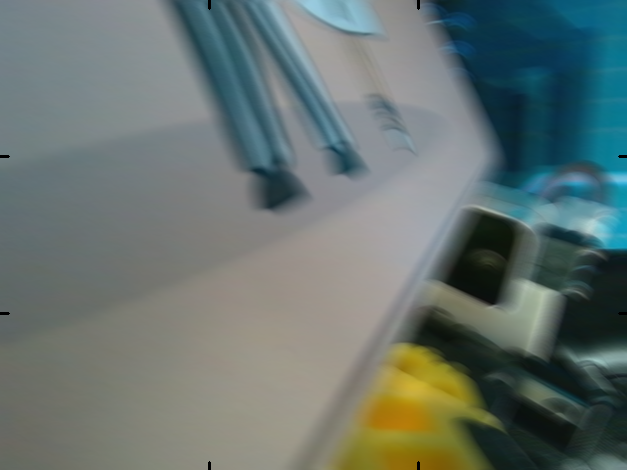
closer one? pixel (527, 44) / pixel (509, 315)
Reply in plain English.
pixel (509, 315)
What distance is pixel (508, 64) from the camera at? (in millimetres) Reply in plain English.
About 527 mm from the camera.
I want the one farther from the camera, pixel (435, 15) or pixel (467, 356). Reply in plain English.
It's pixel (435, 15).
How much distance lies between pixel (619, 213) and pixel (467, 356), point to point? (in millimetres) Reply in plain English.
approx 520 mm
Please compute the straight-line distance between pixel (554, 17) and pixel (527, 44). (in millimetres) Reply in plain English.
Around 40 mm, point to point.
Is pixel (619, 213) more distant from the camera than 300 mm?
yep
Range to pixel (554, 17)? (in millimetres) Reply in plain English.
It's roughly 494 mm from the lens.
